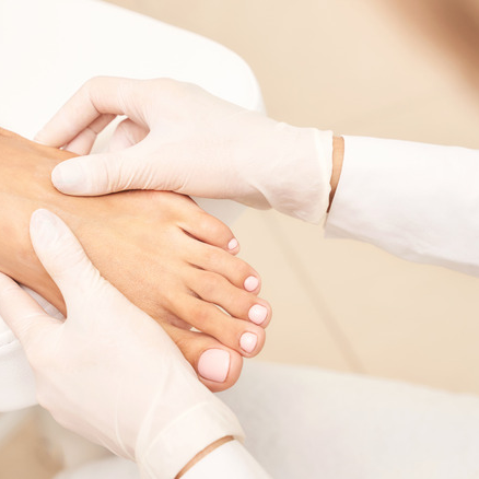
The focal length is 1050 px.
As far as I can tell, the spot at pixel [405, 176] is 0.538 m from the camera.
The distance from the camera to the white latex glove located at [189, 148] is 0.544 m.
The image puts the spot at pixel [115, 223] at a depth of 0.536 m.
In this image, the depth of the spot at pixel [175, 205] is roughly 0.546 m.
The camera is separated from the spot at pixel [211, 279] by 0.529 m.
